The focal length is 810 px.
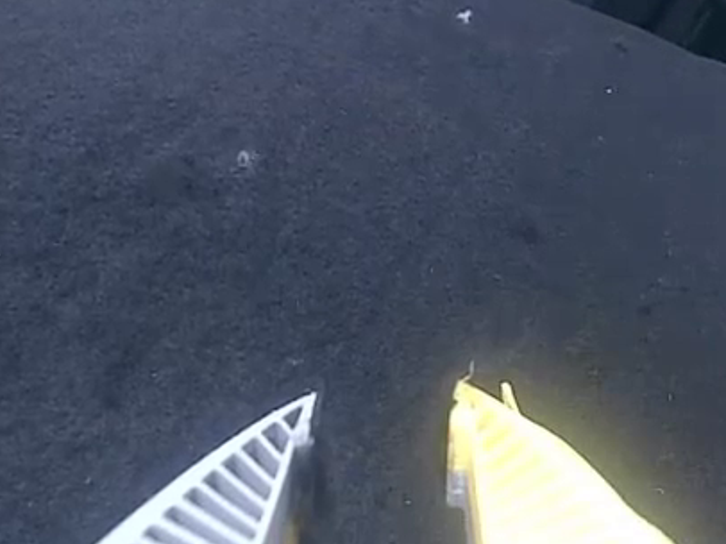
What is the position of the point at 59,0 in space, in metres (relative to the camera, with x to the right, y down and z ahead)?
(-0.130, -0.117, 0.360)

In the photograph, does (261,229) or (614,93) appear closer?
(261,229)

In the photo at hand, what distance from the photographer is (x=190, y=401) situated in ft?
0.764

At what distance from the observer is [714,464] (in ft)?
0.820

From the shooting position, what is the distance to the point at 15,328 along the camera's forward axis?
0.789 feet

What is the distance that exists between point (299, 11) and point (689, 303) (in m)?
0.222

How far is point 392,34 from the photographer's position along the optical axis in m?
0.387

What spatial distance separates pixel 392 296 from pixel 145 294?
0.079 meters

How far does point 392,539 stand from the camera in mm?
217

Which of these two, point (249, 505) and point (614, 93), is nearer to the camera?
point (249, 505)

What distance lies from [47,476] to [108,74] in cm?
17.6

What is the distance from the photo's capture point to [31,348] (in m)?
0.237

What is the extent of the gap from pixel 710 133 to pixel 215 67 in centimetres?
22.9

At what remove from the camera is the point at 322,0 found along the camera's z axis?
1.305 feet

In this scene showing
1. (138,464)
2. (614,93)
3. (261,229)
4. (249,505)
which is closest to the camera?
(249,505)

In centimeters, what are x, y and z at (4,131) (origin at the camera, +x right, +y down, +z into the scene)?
(-12.6, -5.0, 29.6)

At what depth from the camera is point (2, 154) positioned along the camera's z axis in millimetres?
288

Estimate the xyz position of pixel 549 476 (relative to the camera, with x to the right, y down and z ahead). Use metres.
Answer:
(0.024, 0.027, 0.105)

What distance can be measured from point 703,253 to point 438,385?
0.137 metres

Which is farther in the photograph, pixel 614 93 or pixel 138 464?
pixel 614 93

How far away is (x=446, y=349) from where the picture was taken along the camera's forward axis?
262 mm

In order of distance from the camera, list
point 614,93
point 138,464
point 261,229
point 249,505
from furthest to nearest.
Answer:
1. point 614,93
2. point 261,229
3. point 138,464
4. point 249,505

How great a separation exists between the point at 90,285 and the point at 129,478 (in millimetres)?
68
